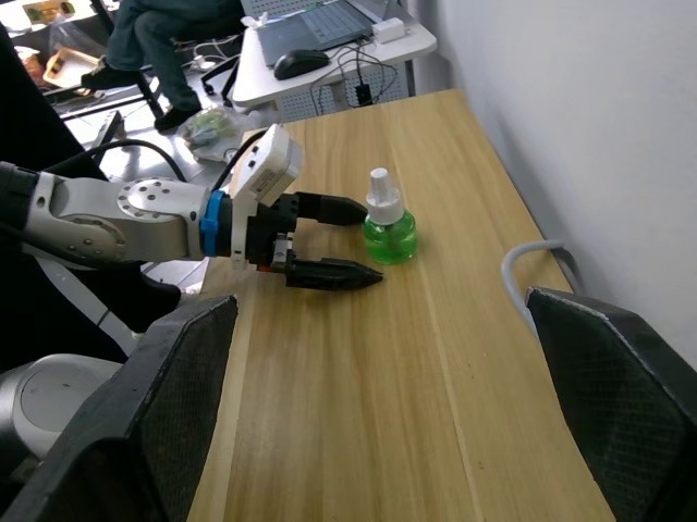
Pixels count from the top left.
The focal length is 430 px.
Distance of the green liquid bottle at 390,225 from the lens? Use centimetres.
Approximately 35 centimetres

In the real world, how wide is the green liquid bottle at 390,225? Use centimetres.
Approximately 4 centimetres

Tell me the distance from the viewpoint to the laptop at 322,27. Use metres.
Approximately 0.86 metres

